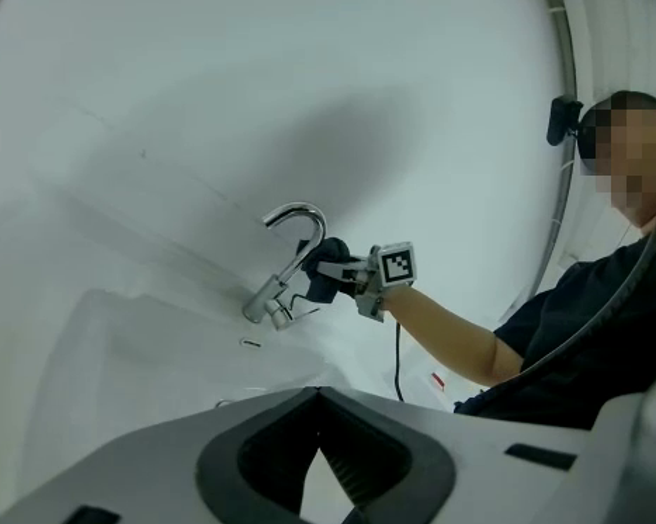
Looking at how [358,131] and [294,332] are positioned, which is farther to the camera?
[294,332]

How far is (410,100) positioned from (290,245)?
16.73 inches

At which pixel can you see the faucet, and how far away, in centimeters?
[264,299], 40.7 centimeters

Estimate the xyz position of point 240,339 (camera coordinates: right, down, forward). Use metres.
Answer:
(-0.170, 0.149, 0.374)

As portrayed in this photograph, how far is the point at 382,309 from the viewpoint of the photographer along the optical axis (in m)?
0.419

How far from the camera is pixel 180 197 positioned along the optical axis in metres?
0.311

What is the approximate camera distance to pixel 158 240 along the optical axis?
0.315 meters

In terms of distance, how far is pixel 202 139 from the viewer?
0.288 m

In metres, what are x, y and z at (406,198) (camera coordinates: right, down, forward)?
(0.207, -0.169, 0.540)

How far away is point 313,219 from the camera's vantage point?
13.64 inches

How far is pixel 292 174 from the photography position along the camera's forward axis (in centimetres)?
38.4

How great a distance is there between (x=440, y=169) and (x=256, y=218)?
0.510 meters

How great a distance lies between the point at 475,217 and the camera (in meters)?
0.761

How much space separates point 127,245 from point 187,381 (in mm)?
266

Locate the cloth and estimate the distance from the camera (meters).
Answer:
[319,291], 0.424 meters

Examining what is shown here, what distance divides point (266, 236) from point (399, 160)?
0.352 metres

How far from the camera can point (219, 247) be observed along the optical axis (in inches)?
15.18

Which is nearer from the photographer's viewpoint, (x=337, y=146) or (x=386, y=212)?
(x=337, y=146)

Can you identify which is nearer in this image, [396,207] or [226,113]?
[226,113]
